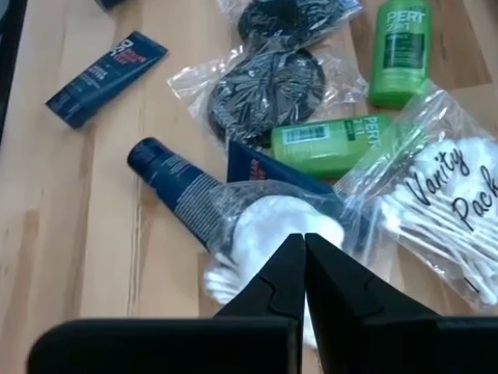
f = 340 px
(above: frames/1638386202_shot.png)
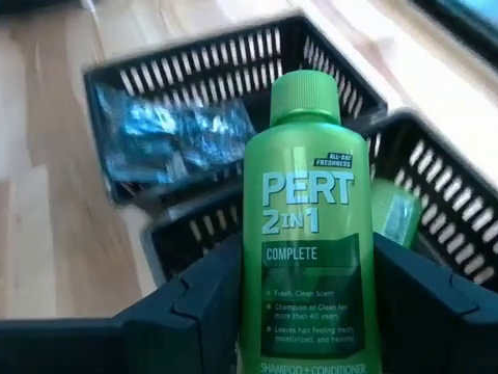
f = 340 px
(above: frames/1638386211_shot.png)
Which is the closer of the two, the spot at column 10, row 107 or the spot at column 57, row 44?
The spot at column 10, row 107 is in front.
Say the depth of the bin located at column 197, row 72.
Depth: 24.4 cm.
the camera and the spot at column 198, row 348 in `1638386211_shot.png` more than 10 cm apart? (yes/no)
No
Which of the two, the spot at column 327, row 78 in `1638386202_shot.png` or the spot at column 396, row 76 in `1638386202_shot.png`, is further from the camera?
Probably the spot at column 327, row 78 in `1638386202_shot.png`.
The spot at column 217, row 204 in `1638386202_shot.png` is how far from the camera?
Roughly 21.3 cm.
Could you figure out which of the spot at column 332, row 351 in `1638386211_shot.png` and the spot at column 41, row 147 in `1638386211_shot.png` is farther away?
The spot at column 41, row 147 in `1638386211_shot.png`, it's more distant.
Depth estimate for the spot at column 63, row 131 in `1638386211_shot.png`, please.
Its depth is about 26.6 cm.
